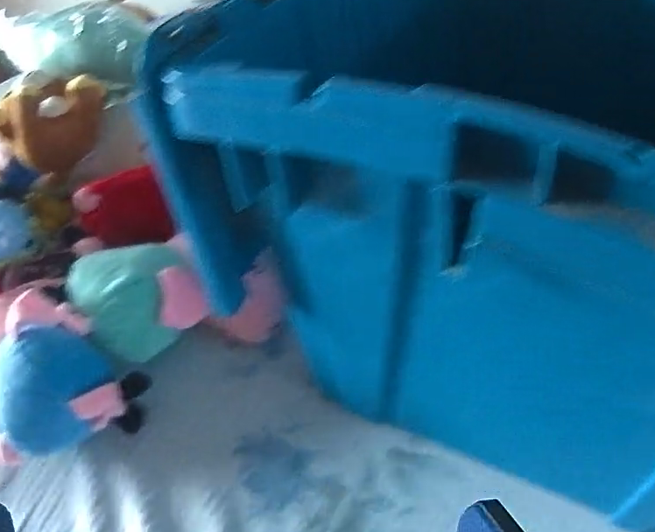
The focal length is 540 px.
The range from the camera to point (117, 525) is 354 millimetres.
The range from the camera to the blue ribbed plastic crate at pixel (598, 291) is 182 millimetres.
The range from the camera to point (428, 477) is 354 millimetres.
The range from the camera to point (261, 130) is 212 millimetres.
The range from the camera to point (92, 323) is 416 millimetres.
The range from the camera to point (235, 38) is 263 millimetres.
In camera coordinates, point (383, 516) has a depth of 338 millimetres.
